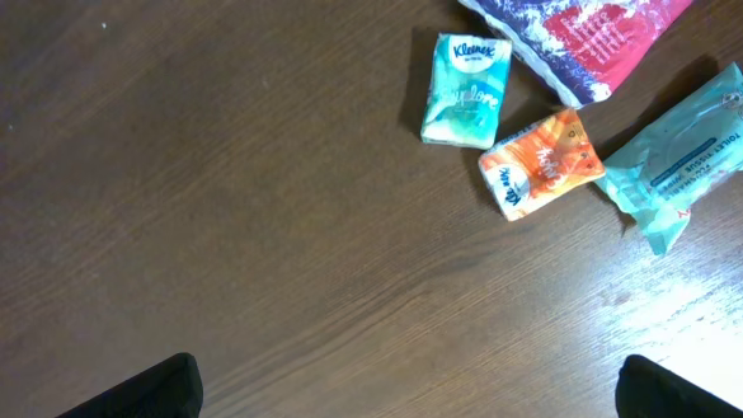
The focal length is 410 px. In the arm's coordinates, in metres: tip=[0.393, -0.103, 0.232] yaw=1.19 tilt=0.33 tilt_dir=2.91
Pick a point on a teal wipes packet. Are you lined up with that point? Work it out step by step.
Teal wipes packet: pixel (720, 135)
Going straight down, the gripper lands at: (419, 240)
Gap right in the image ≈ 0.200 m
Gap up in the image ≈ 0.078 m
Image right, in the arm's axes = (cos(yaw), sin(yaw)) = (cos(1.19), sin(1.19)) = (0.372, 0.928)
Image up, in the arm's axes = (-sin(yaw), cos(yaw)) = (-0.928, 0.372)
Move = gap right × image right + gap up × image up = 0.200 × (0.372, 0.928) + 0.078 × (-0.928, 0.372) = (0.002, 0.215) m
New position = tip + move = (0.393, -0.103) + (0.002, 0.215) = (0.395, 0.112) m
Length of the move = √(0.002² + 0.215²) = 0.215 m
Lined up (within 0.02 m)? 0.215 ≥ 0.02, so no
